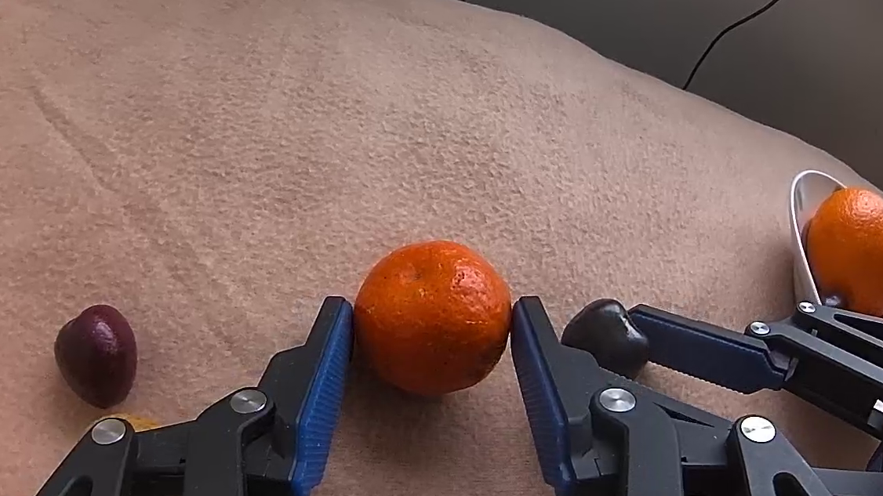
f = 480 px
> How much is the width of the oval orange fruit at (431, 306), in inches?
Best guess: 1.5 in.
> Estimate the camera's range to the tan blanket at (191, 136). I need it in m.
Looks like 0.145 m.
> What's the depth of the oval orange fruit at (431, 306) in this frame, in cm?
I'd say 10.6 cm.
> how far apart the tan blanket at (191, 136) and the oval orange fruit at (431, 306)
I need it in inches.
About 3.9 in, straight-line.
